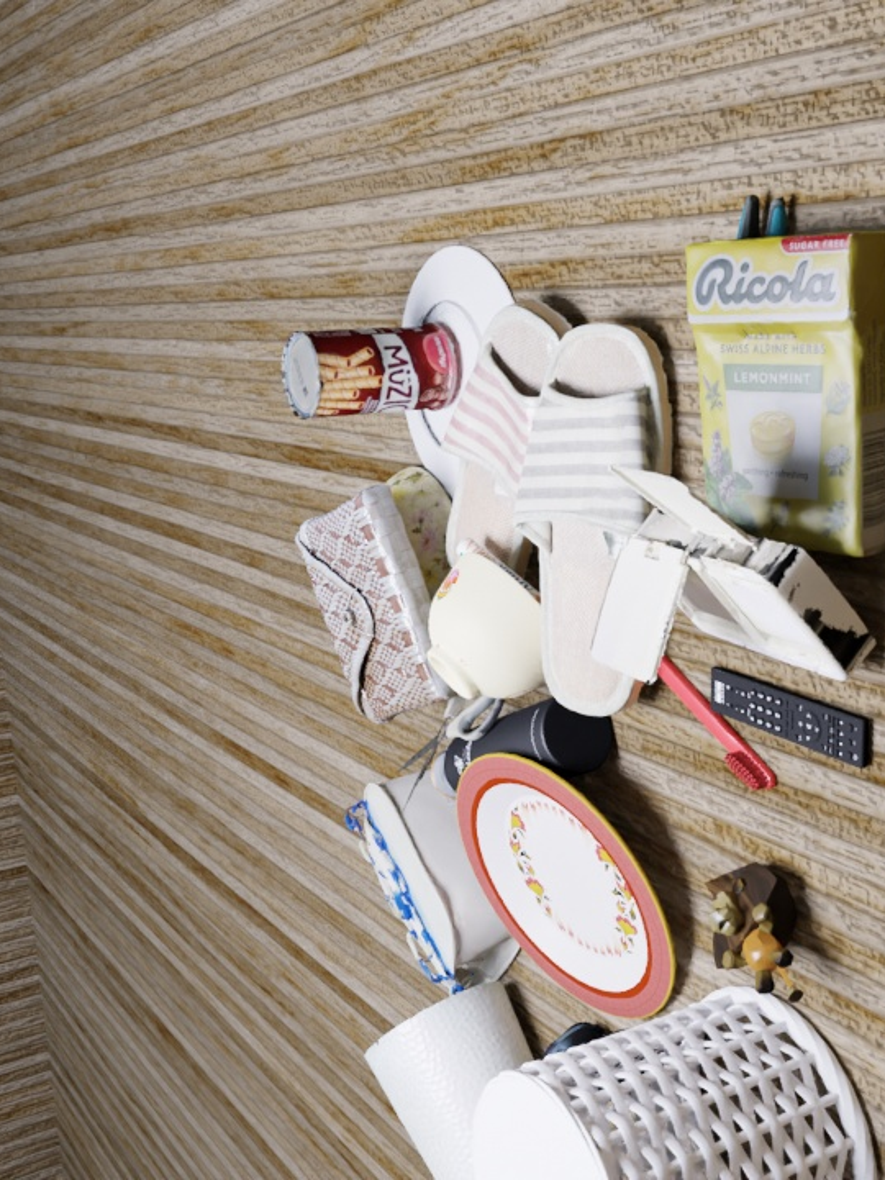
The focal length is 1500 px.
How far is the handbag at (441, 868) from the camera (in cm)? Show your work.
Edge pixels: (383, 782), (487, 981)
True size across the view ≈ 19.8 cm
Size in the image = sqrt((487 - 383)^2 + (981 - 782)^2) = 225 px
Distance = focal length * true size / size in the image = 1500 * 19.8 / 225 = 132.0 cm
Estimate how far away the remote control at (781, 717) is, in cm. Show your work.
Edge pixels: (710, 689), (872, 746)
True size across the view ≈ 10.7 cm
Size in the image = sqrt((872 - 710)^2 + (746 - 689)^2) = 172 px
Distance = focal length * true size / size in the image = 1500 * 10.7 / 172 = 93.3 cm
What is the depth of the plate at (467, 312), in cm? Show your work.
Edge pixels: (484, 255), (422, 464)
True size across the view ≈ 17.7 cm
Size in the image = sqrt((484 - 422)^2 + (464 - 255)^2) = 218 px
Distance = focal length * true size / size in the image = 1500 * 17.7 / 218 = 121.8 cm
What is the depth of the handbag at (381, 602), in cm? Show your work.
Edge pixels: (341, 504), (416, 708)
True size across the view ≈ 17.9 cm
Size in the image = sqrt((416 - 341)^2 + (708 - 504)^2) = 217 px
Distance = focal length * true size / size in the image = 1500 * 17.9 / 217 = 123.7 cm
